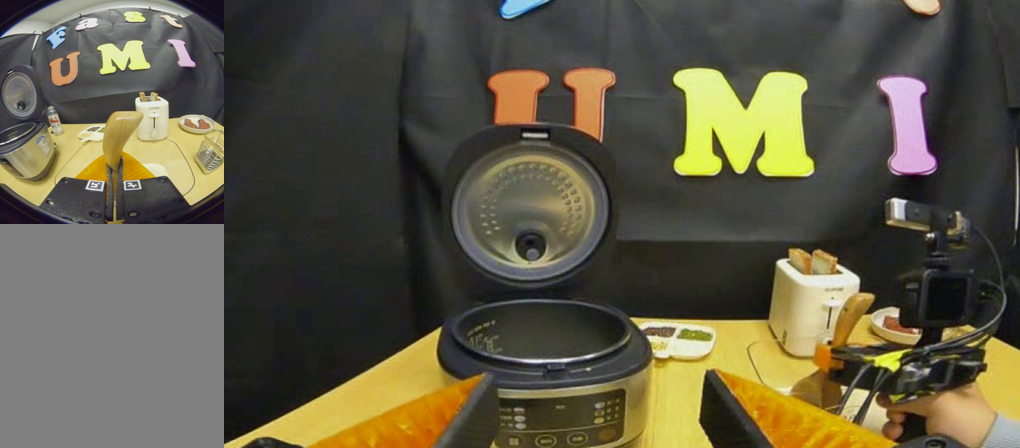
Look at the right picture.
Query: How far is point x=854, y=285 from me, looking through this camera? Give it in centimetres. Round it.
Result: 61 centimetres.
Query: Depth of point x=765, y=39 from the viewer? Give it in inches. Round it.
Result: 36 inches.
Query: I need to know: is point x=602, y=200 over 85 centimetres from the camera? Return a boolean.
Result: False
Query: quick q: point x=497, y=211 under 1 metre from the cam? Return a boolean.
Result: True
